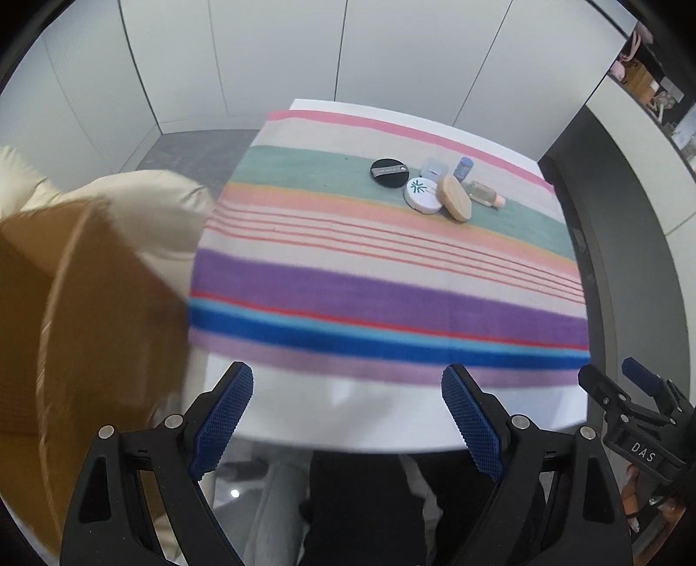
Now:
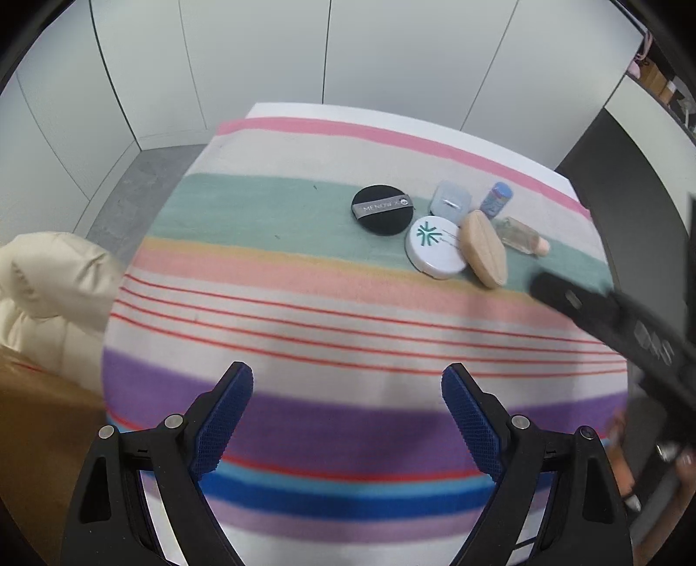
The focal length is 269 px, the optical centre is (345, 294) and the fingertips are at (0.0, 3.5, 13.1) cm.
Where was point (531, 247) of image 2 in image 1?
[491, 201]
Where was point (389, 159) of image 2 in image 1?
[394, 143]
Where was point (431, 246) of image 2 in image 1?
[420, 194]
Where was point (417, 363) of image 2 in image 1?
[411, 257]
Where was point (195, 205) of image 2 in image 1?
[264, 164]
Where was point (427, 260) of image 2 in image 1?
[417, 201]
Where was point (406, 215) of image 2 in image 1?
[404, 177]
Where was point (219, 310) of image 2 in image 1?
[288, 223]
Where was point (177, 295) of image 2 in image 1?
[257, 216]
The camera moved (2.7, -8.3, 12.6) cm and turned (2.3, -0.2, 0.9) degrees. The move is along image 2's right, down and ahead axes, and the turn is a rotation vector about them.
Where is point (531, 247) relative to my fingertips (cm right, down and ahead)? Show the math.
Match in image 1: (491, 201)
Lens distortion: too large to triangulate
Depth ≈ 23.1 cm
Right of the camera ≈ 19.7 cm
Down from the camera ≈ -4.9 cm
From the fingertips = (right, down, depth) - fingertips = (19.7, -4.9, 23.1) - (0.0, 3.5, 13.1) = (19.7, -8.4, 10.0) cm
Between the fingers? no
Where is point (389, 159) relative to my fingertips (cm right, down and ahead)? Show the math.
Match in image 1: (394, 143)
Lens distortion: too large to triangulate
Depth ≈ 26.6 cm
Right of the camera ≈ 4.8 cm
Down from the camera ≈ -14.8 cm
From the fingertips = (right, down, depth) - fingertips = (4.8, -14.8, 26.6) - (0.0, 3.5, 13.1) = (4.8, -18.3, 13.5) cm
Between the fingers? no
